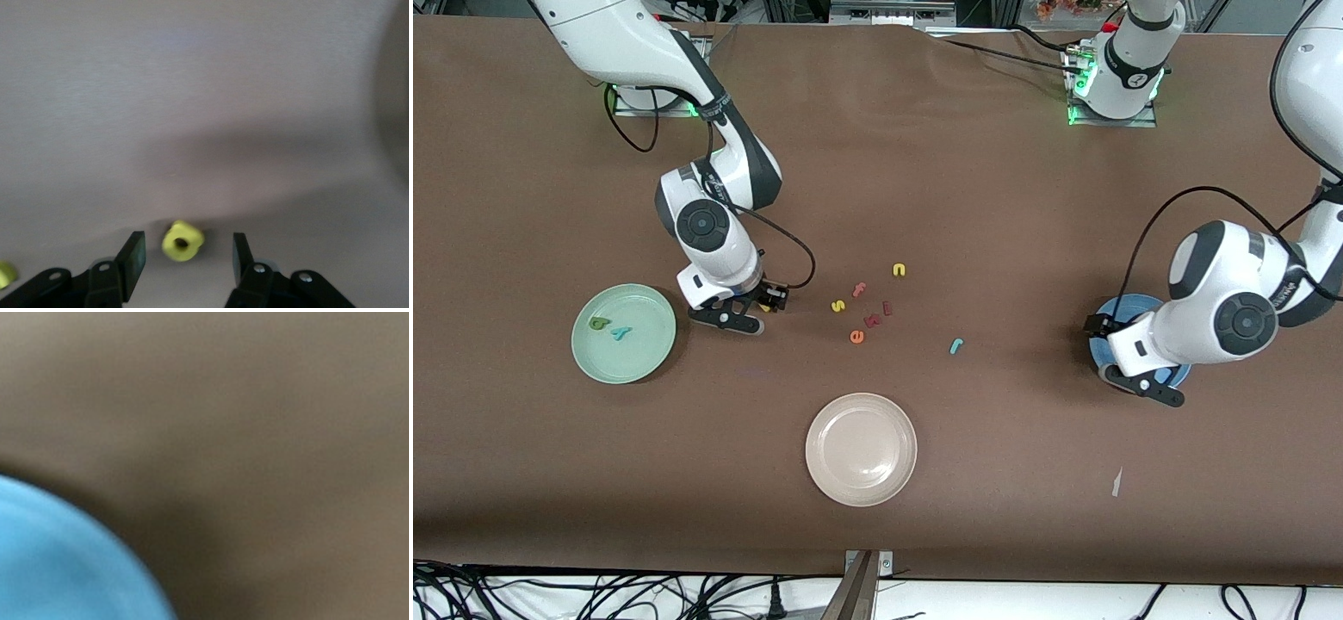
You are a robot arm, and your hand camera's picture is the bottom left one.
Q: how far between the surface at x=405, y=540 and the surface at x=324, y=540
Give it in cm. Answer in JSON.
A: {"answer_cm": 3.7}
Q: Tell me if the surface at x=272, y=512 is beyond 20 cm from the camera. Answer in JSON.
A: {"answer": true}
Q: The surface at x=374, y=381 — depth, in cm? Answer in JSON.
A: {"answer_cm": 24.6}
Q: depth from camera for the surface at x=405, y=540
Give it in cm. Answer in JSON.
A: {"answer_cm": 26.6}
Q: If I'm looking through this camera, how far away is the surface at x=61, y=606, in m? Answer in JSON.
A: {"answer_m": 0.246}
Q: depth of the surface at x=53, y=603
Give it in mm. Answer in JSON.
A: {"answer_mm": 245}
